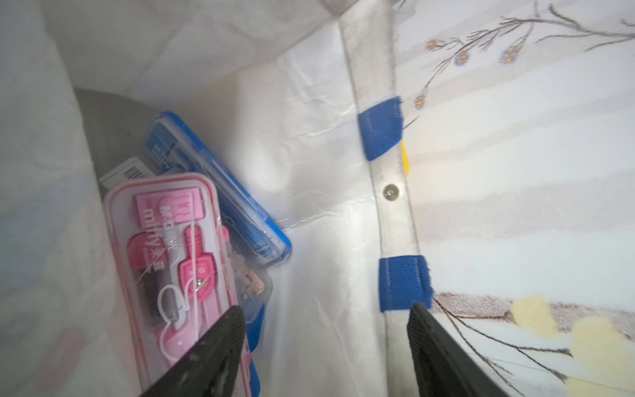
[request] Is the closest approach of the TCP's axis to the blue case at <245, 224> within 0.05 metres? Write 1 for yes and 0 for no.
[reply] 0
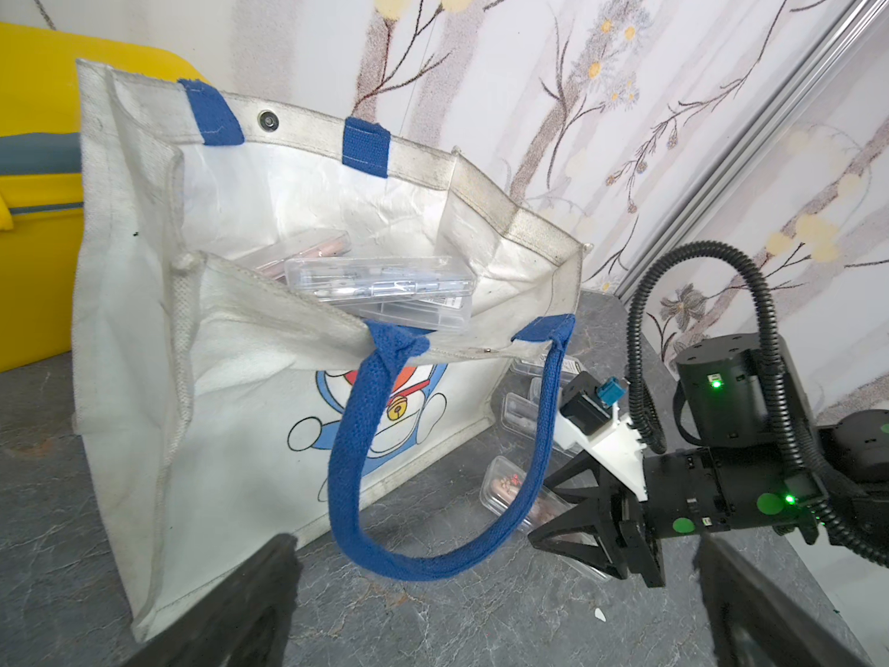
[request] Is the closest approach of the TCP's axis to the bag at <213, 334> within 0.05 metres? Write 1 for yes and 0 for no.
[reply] 0
